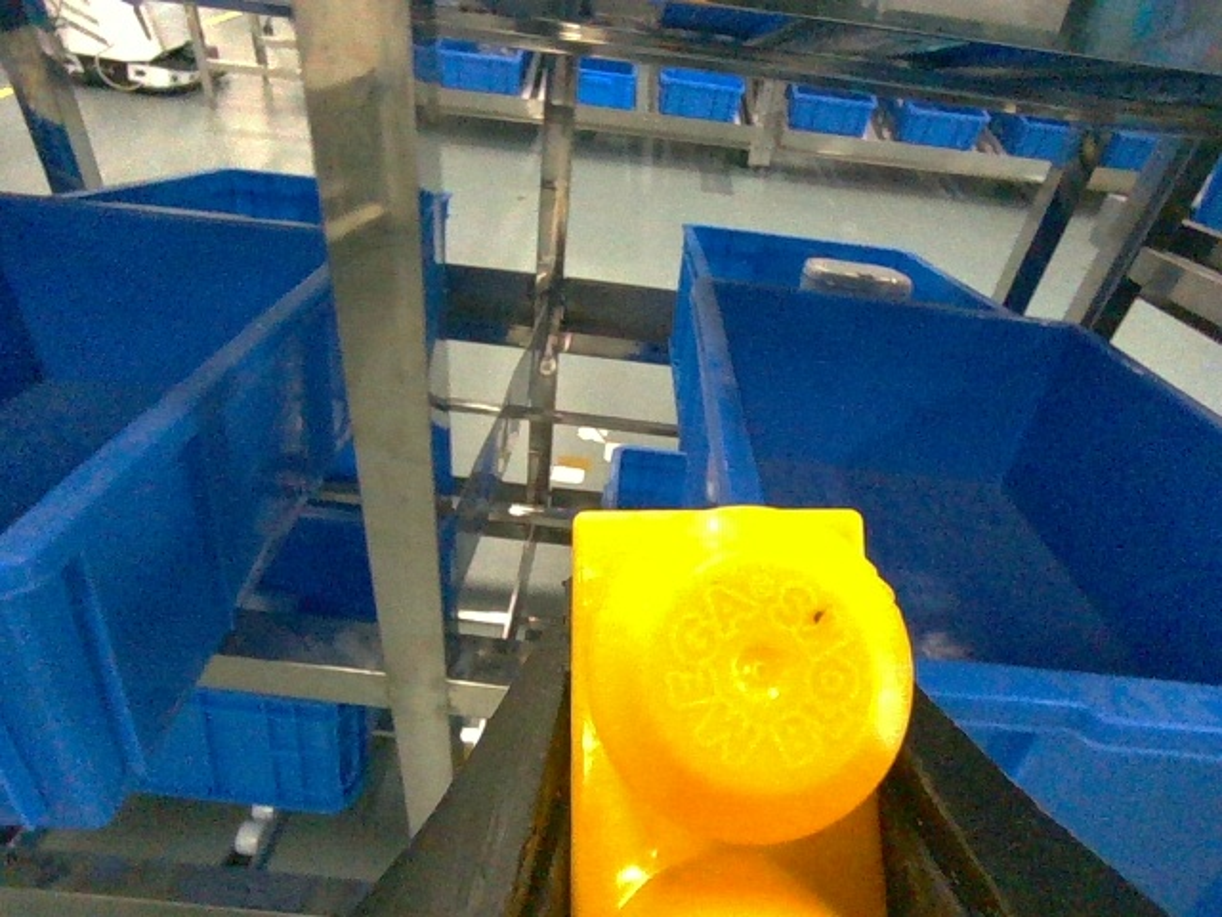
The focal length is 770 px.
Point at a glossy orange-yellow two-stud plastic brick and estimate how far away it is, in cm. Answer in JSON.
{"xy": [745, 654], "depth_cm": 6.6}
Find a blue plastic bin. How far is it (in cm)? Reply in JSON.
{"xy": [1028, 478], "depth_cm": 72.4}
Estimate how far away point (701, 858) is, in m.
0.070
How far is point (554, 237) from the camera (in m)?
1.062
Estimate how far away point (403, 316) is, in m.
0.322
